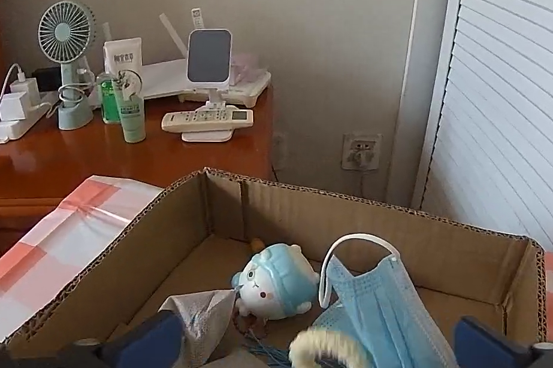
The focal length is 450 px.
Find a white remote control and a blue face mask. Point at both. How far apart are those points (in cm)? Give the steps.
White remote control: at (226, 118), depth ≈ 63.4 cm
Blue face mask: at (379, 307), depth ≈ 22.1 cm
Difference across the image ≈ 25.1 cm
Depth difference = 63.4 - 22.1 = 41.3 cm
Total distance = √(difference across the image² + depth difference²) = √(25.1² + 41.3²) = 48.3 cm
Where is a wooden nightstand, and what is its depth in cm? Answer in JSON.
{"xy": [26, 175], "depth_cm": 54.2}
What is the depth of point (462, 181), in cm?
77.4
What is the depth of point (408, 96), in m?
0.903
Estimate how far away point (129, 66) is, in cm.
55.9
